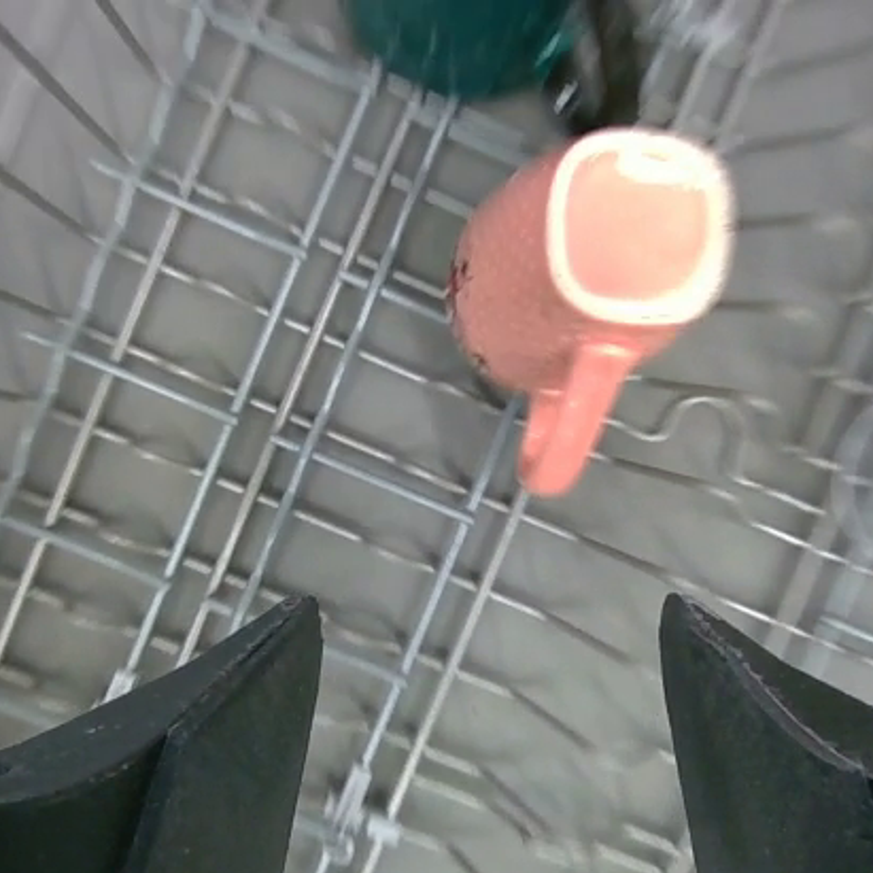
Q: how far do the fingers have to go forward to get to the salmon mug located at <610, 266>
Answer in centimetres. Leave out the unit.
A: 7.8
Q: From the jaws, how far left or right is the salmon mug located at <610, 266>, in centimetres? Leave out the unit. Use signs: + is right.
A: 2.6
